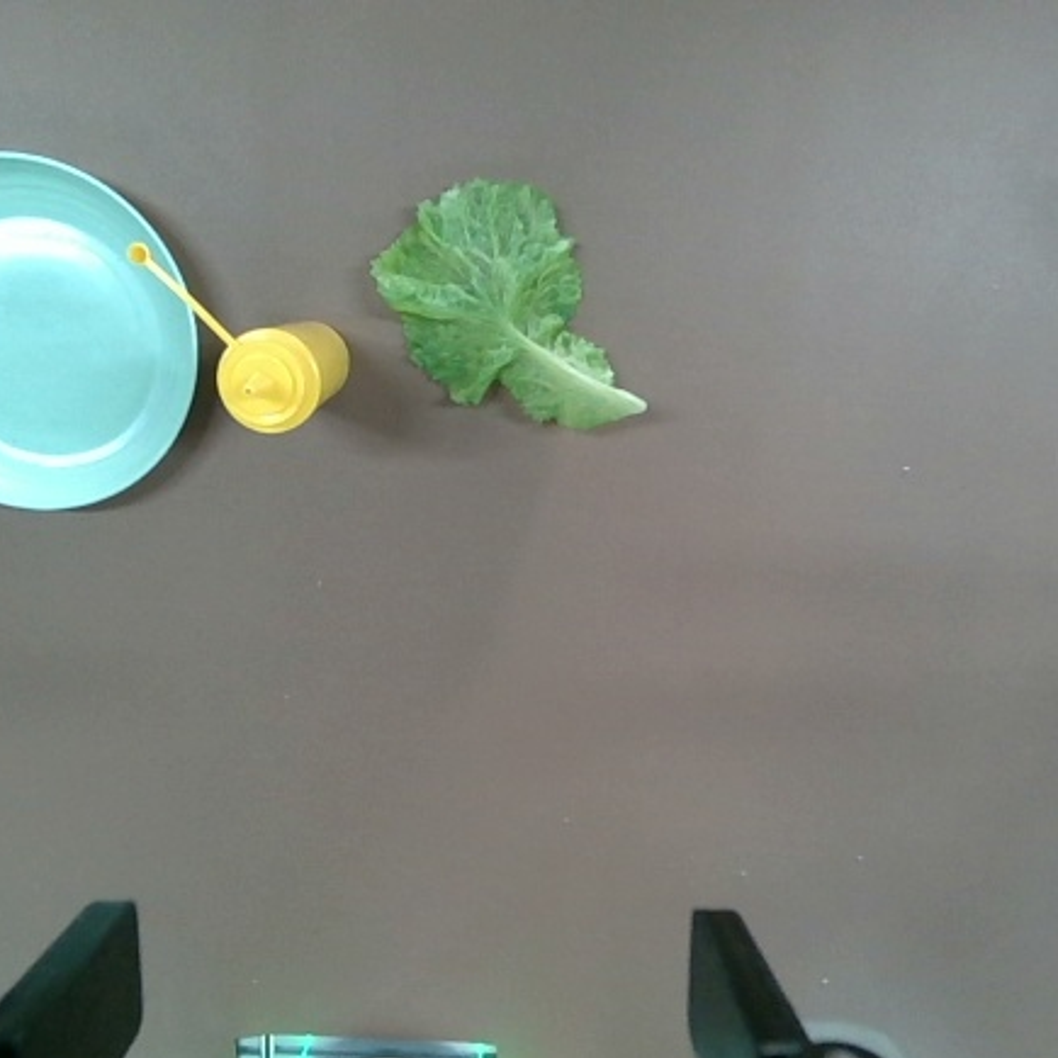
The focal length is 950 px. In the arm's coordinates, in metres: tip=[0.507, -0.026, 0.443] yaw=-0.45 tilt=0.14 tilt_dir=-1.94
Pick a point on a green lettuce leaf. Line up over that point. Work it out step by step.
Green lettuce leaf: pixel (482, 280)
Spot straight below the gripper: (452, 501)
Error right in the image ≈ 0.021 m
Error up in the image ≈ 0.132 m
Image right, in the arm's axes = (cos(yaw), sin(yaw)) = (cos(-0.45), sin(-0.45)) = (0.900, -0.435)
Image up, in the arm's axes = (-sin(yaw), cos(yaw)) = (0.435, 0.900)
Move = error right × image right + error up × image up = 0.021 × (0.900, -0.435) + 0.132 × (0.435, 0.900) = (0.076, 0.110) m
Goal = tip + move = (0.507, -0.026) + (0.076, 0.110) = (0.583, 0.084) m
Length of the move = √(0.076² + 0.110²) = 0.134 m
Lined up before moving (within 0.02 m)? 0.134 ≥ 0.02, so no
